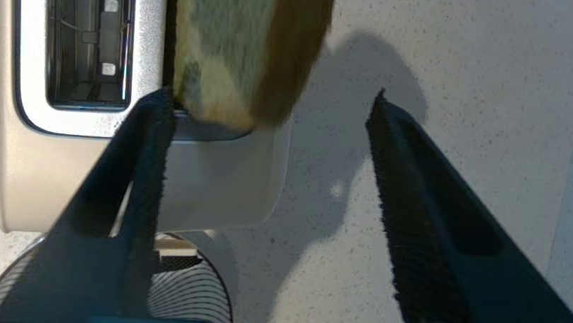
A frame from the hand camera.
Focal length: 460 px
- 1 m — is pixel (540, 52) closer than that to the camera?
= yes
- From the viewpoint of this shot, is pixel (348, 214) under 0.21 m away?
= no
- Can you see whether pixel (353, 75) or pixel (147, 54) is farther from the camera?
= pixel (353, 75)
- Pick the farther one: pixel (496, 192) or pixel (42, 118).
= pixel (496, 192)
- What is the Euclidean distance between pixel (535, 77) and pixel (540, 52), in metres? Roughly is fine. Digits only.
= 0.02
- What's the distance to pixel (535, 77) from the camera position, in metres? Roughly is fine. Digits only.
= 0.44
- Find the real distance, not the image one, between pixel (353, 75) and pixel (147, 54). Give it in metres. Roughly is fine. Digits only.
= 0.26
